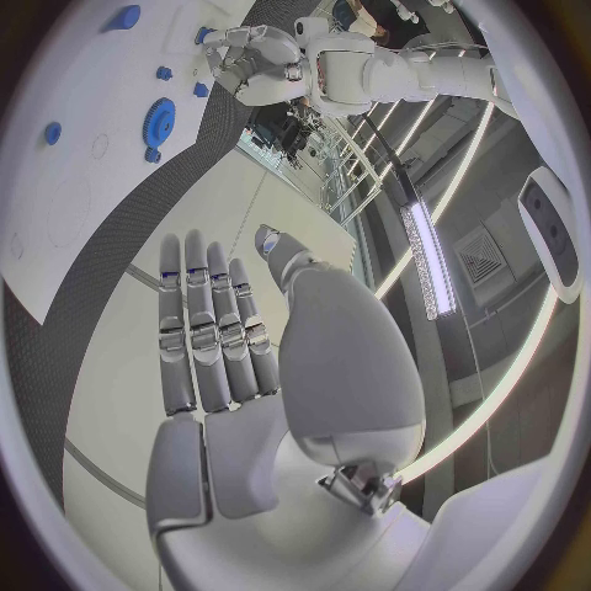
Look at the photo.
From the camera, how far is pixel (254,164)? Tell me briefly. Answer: Roughly 117 centimeters from the viewpoint.
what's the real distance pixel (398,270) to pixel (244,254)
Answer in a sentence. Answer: I'd say 145 centimeters.
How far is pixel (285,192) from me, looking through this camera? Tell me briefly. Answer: Close to 128 centimeters.
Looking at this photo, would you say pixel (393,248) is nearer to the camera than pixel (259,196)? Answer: no
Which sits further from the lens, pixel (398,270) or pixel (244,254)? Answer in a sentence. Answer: Pixel (398,270) is more distant.
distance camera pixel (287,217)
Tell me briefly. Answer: Close to 132 centimeters.
